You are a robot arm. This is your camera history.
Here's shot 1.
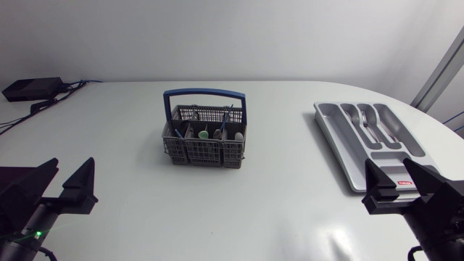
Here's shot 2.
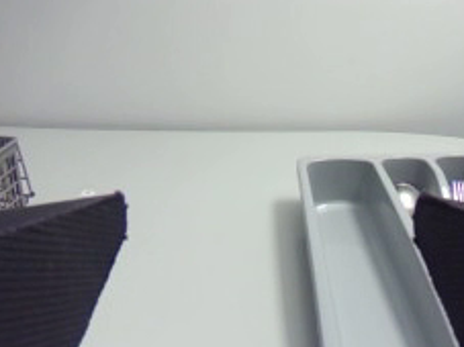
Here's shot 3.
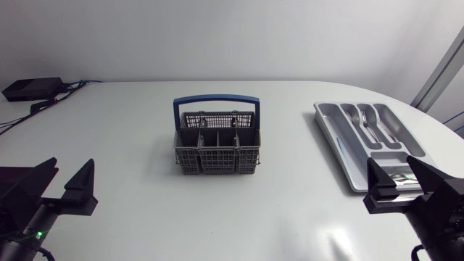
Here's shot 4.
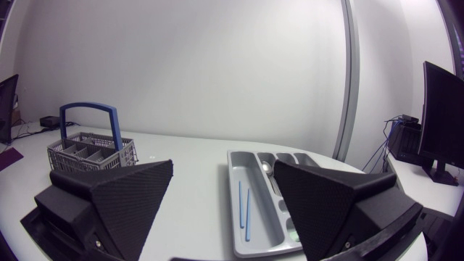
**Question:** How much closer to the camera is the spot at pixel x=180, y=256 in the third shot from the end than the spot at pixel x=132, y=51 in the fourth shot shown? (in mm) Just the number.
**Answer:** 264

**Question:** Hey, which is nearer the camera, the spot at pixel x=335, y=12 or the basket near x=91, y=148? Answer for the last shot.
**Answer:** basket near x=91, y=148

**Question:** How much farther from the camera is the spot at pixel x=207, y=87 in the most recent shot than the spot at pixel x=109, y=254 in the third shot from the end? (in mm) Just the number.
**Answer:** 672

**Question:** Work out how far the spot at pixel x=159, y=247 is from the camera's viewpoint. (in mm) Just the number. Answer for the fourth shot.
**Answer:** 199

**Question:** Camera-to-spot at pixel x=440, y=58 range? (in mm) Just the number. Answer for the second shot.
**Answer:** 747

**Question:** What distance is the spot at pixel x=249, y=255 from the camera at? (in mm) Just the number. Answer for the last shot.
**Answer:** 181

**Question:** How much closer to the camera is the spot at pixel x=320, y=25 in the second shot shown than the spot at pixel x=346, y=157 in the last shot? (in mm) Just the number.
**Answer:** 116

